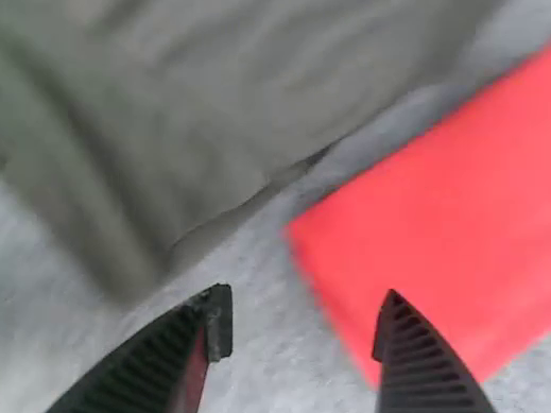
1. Taking depth into account, what's the distance between point column 536, row 236 and point column 227, row 91?
A: 16 cm
B: 34 cm
C: 23 cm
D: 49 cm
A
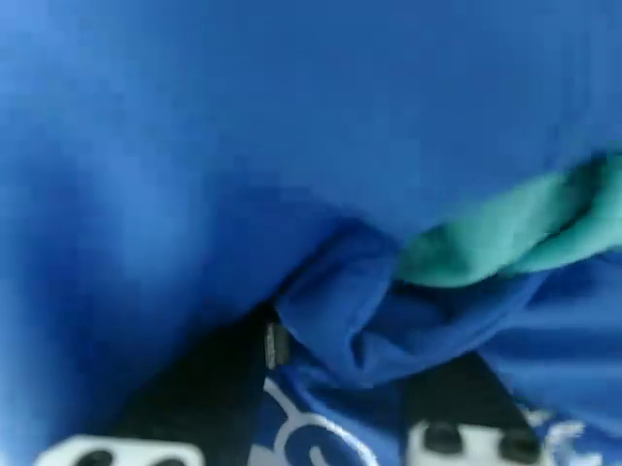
2. Taking depth into account, what's the distance between point column 137, row 437 and point column 193, row 374?
A: 6 cm
B: 4 cm
C: 2 cm
C
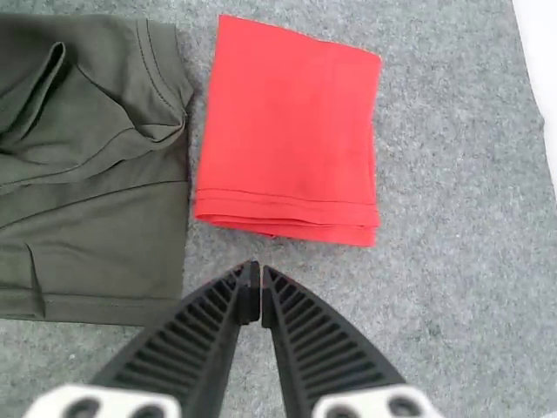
3. Taking depth into account, what's the distance between point column 367, row 402 and point column 124, row 301?
A: 56 cm
B: 88 cm
C: 23 cm
D: 36 cm
C
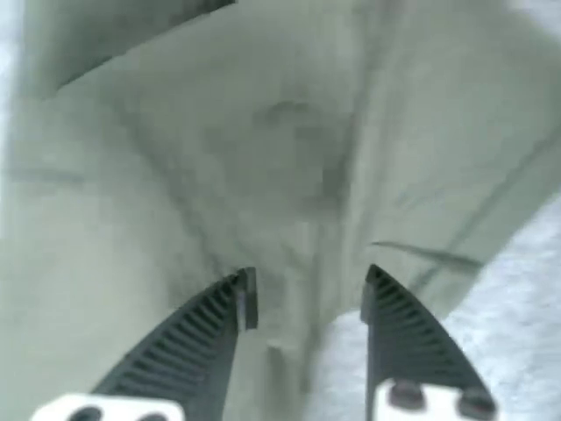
4. Taking depth into account, what's the distance between point column 19, row 210 and point column 247, row 204?
A: 9 cm
B: 15 cm
A
